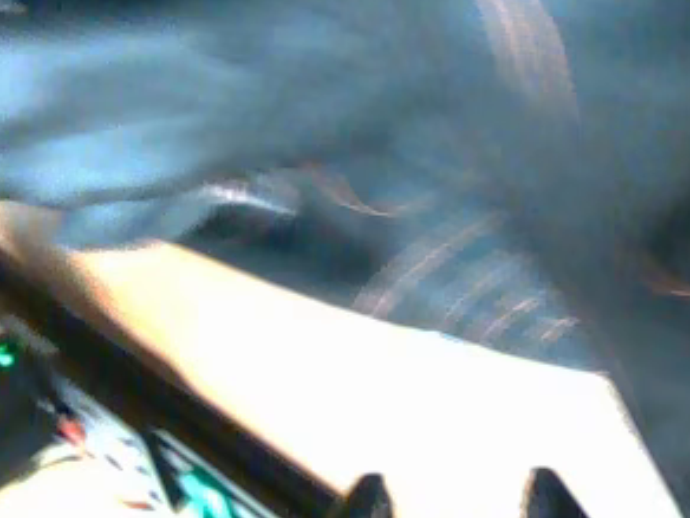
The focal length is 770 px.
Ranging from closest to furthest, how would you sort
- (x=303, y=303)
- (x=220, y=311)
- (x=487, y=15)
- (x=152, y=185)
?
(x=487, y=15), (x=152, y=185), (x=303, y=303), (x=220, y=311)

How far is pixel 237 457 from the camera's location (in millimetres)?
335

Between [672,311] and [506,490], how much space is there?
0.102m

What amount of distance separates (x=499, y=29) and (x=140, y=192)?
0.124 m

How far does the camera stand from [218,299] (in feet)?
0.933

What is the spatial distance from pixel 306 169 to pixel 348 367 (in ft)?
0.274

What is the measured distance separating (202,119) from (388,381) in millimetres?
99

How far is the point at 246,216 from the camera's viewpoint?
0.223 m

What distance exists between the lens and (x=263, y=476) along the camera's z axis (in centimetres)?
32.6

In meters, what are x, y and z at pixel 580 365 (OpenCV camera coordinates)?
(0.050, 0.023, 0.158)

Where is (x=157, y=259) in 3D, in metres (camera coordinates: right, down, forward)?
(-0.070, 0.000, 0.304)

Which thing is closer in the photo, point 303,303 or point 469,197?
point 469,197

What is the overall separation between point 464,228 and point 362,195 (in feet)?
0.092

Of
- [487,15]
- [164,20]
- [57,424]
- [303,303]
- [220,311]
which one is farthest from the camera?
[57,424]

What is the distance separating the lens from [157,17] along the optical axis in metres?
0.167

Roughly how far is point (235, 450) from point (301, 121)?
0.213 metres

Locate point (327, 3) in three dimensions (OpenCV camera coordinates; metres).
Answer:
(-0.003, -0.045, 0.136)

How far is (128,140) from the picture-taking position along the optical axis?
195mm

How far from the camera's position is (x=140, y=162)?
198 mm

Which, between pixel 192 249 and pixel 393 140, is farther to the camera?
pixel 192 249

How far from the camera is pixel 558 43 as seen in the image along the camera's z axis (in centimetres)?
11.1

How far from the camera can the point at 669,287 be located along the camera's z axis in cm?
12.9

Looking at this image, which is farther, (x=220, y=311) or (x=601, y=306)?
(x=220, y=311)
